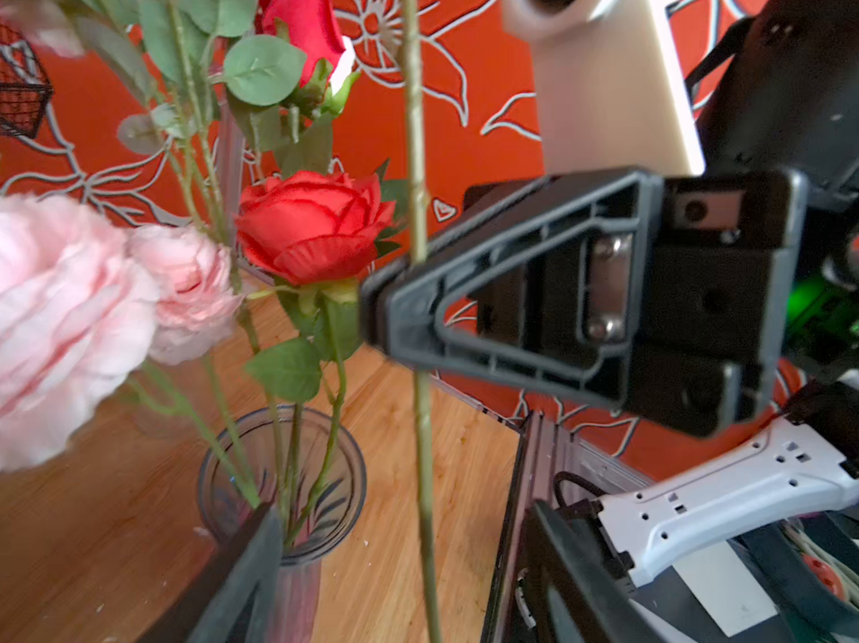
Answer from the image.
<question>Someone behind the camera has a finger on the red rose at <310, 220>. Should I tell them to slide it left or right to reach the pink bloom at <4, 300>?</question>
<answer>left</answer>
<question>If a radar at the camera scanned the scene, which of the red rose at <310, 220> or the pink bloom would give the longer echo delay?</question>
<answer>the red rose</answer>
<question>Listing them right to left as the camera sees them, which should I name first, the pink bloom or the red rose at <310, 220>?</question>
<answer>the red rose</answer>
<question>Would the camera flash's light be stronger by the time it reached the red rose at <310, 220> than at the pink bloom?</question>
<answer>no</answer>
